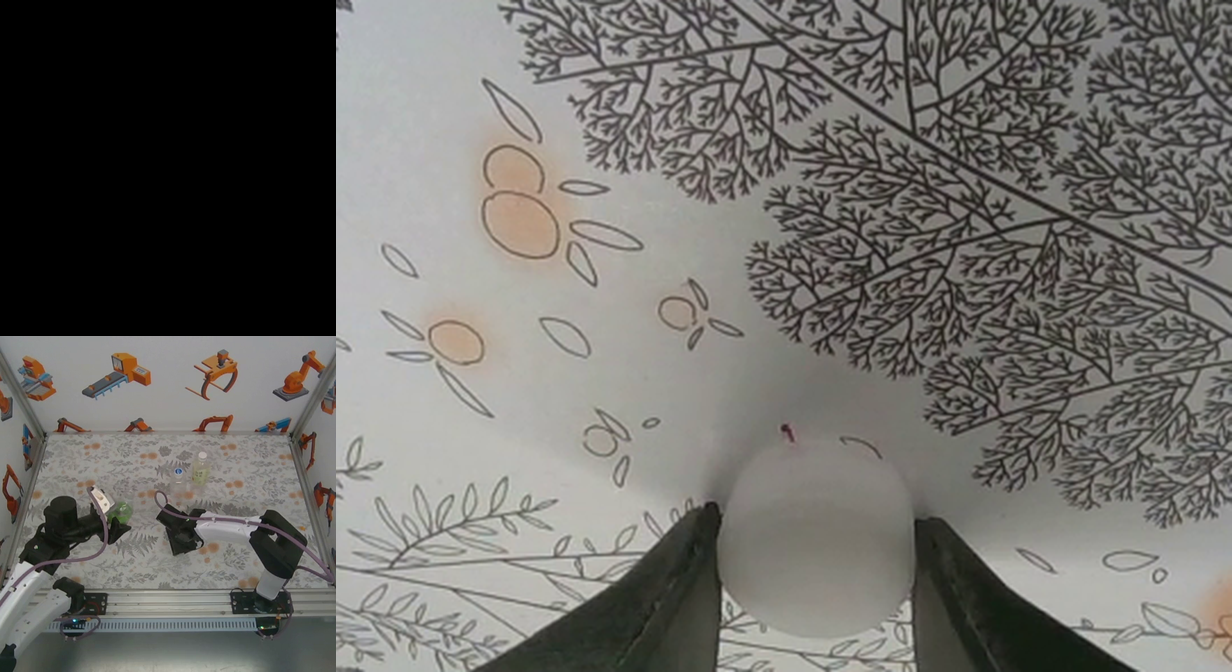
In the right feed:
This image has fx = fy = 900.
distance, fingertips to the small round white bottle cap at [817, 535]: 0.5in
